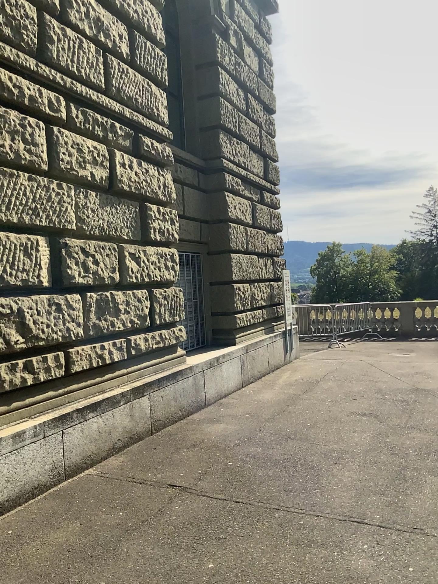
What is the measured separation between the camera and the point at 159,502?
3531 mm

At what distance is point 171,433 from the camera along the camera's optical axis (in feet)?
16.4

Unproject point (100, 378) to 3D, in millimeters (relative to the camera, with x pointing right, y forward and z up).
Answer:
(-1153, 4762, -912)

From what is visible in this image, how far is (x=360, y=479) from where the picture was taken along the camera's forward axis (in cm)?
381

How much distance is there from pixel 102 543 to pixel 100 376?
1966 millimetres

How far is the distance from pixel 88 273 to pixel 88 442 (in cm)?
156

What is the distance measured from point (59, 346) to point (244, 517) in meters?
2.11

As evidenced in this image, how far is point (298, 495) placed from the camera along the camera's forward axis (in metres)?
3.57

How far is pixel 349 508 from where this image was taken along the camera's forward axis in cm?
334

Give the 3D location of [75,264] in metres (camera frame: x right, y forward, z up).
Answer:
(-1.34, 4.55, 0.20)

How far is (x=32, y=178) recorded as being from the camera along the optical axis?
13.4ft

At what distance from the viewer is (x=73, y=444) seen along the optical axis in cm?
410

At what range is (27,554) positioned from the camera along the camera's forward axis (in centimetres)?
290

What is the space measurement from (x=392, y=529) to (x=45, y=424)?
267cm

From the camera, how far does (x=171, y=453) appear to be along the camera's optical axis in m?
4.45

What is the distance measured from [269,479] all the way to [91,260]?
2.59 m

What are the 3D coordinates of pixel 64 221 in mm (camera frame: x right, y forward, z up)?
(-1406, 4434, 587)
